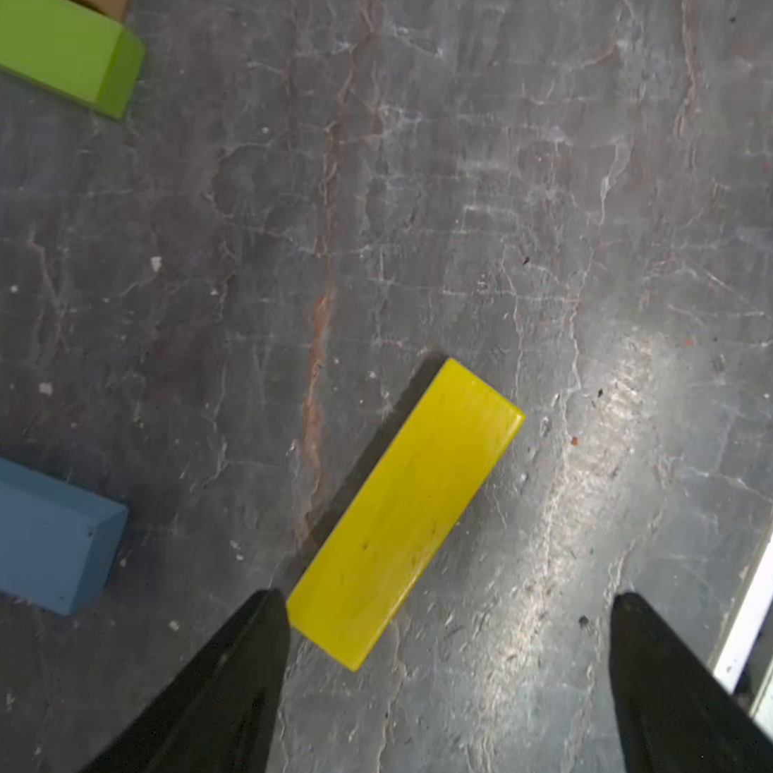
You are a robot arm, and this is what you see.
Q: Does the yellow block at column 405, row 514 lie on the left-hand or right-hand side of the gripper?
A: left
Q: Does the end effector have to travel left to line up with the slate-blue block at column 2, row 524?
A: yes
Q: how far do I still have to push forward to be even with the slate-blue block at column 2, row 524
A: about 40 mm
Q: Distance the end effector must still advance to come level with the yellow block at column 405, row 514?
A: about 42 mm
